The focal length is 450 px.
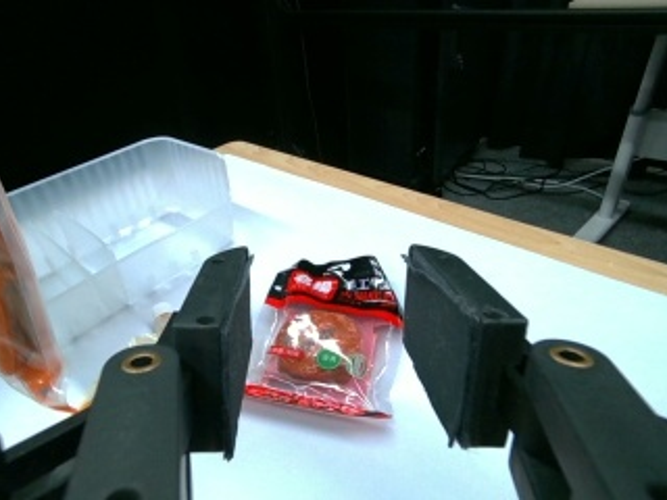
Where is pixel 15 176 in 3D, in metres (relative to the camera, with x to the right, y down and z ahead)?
(-0.839, -0.196, 1.116)

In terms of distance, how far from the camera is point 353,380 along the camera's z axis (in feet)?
0.992

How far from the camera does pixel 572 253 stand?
0.447 meters

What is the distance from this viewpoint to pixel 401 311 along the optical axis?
376 mm

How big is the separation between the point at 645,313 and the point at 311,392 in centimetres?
25.8

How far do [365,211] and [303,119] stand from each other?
48.53 inches

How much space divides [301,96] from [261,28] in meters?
0.265

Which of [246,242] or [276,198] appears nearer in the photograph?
[246,242]

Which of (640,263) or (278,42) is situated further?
(278,42)

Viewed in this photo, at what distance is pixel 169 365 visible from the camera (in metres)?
0.065

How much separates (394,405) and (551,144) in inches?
80.85

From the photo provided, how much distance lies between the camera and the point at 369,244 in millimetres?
460

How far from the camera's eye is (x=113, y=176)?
473mm

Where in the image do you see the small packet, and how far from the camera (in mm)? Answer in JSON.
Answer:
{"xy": [328, 338], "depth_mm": 324}

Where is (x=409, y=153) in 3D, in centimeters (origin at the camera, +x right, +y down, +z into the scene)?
(28.7, -37.3, 177.6)

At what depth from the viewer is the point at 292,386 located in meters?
0.303

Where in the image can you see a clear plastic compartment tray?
(124,223)

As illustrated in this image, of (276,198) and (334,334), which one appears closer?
(334,334)

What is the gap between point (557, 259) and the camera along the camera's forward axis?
0.436 meters
